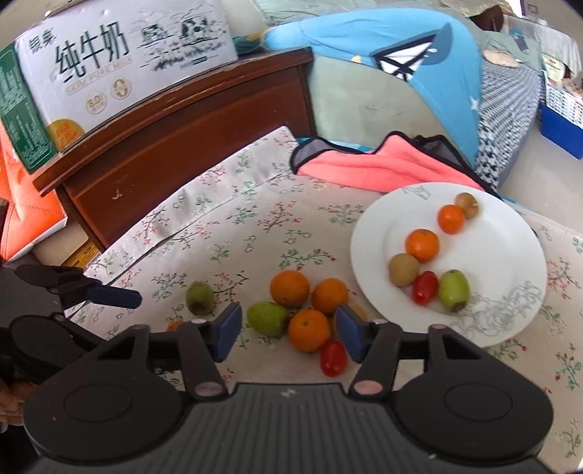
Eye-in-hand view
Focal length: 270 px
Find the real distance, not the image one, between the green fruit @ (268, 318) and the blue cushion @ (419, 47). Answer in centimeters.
37.1 cm
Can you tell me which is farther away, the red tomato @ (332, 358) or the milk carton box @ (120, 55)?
The milk carton box
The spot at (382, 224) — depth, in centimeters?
26.8 cm
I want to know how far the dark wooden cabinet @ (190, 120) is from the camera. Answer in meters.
0.348 m
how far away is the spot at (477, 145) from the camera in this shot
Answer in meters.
0.301 m
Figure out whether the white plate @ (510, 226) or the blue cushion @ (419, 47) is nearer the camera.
The white plate
